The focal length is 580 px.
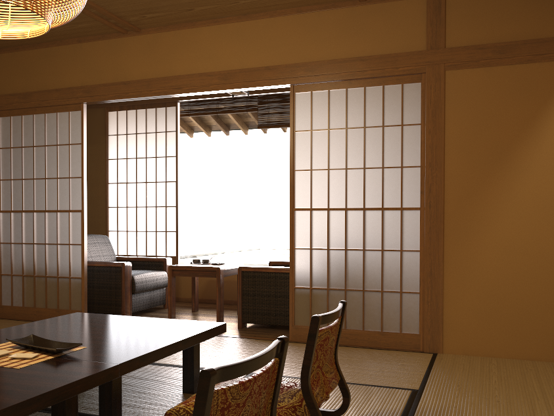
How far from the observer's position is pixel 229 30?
4.61 m

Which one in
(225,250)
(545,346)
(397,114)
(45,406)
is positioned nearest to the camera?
(45,406)

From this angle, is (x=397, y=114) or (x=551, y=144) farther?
(x=397, y=114)

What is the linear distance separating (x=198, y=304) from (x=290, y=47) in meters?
2.75

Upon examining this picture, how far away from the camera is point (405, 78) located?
13.7 ft

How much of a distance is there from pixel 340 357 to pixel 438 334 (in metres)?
0.72

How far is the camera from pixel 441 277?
4012mm

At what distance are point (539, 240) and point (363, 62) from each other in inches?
67.1

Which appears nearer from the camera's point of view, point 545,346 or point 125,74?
point 545,346

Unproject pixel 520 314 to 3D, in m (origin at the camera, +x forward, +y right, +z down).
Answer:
(3.85, 1.60, 0.70)

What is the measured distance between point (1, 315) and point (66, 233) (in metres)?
3.15

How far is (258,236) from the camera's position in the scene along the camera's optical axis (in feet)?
42.1

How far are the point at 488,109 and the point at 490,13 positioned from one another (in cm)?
63

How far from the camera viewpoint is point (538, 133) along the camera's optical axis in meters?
3.84

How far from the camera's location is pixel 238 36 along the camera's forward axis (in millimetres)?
4575

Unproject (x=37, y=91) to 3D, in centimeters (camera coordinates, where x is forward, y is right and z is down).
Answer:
(521, -215, -105)

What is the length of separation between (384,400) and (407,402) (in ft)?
0.37

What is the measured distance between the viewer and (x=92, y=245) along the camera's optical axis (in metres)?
5.89

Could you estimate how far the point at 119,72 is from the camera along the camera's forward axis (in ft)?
16.2

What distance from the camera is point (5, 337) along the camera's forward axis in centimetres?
270

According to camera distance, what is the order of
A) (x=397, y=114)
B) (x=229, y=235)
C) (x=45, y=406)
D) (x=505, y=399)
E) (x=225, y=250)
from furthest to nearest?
1. (x=229, y=235)
2. (x=225, y=250)
3. (x=397, y=114)
4. (x=505, y=399)
5. (x=45, y=406)

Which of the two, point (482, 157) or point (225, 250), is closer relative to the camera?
point (482, 157)

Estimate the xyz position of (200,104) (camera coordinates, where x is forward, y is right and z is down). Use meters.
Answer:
(6.63, -0.87, -1.17)
